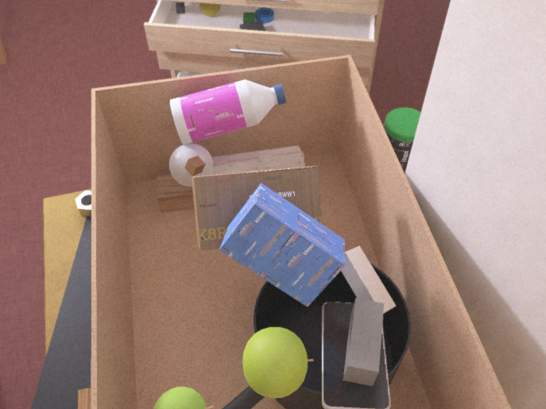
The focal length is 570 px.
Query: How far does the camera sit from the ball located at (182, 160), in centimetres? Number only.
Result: 84.4
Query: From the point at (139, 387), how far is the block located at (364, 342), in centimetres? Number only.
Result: 33.4
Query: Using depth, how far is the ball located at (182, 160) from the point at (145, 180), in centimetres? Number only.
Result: 19.6
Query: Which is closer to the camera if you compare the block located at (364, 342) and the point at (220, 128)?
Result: block located at (364, 342)
